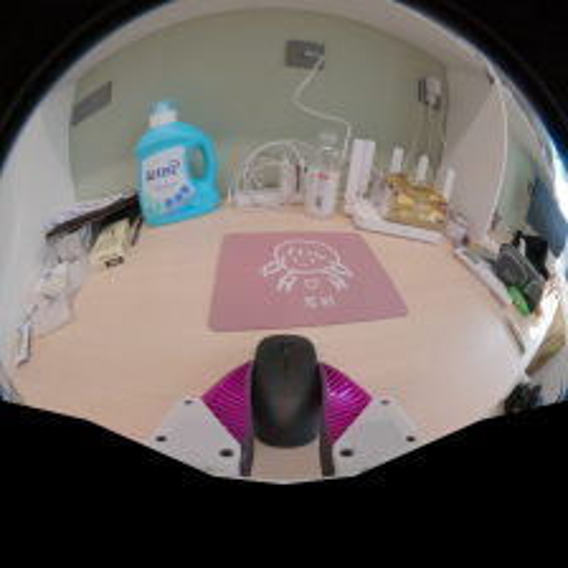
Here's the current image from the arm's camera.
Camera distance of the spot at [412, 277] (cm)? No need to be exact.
Roughly 33 centimetres.
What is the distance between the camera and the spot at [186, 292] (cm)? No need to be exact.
Roughly 28 centimetres.
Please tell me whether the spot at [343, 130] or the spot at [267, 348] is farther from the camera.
The spot at [343, 130].
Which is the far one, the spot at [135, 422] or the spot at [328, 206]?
The spot at [328, 206].
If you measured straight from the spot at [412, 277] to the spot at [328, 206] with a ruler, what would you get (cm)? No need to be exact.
Roughly 22 centimetres.
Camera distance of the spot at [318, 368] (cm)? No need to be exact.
Roughly 15 centimetres.
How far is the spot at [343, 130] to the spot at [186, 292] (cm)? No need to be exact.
Roughly 51 centimetres.
